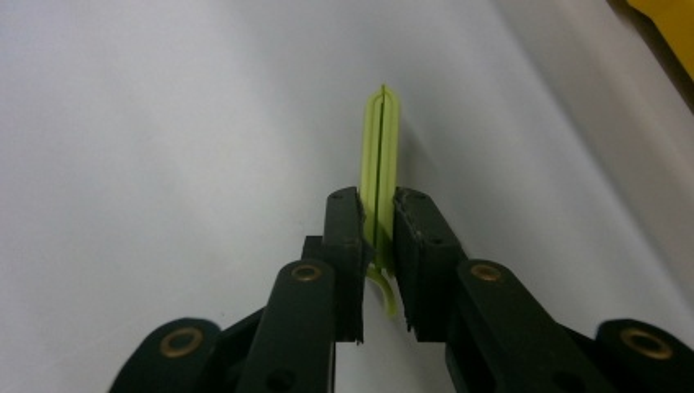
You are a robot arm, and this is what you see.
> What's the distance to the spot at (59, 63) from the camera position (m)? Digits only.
0.137
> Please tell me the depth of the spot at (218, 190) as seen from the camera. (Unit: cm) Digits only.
13.3
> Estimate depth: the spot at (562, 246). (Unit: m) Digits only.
0.136
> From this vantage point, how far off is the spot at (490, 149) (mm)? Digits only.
140
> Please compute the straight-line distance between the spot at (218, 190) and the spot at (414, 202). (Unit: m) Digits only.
0.078
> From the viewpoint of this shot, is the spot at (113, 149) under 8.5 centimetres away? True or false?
False
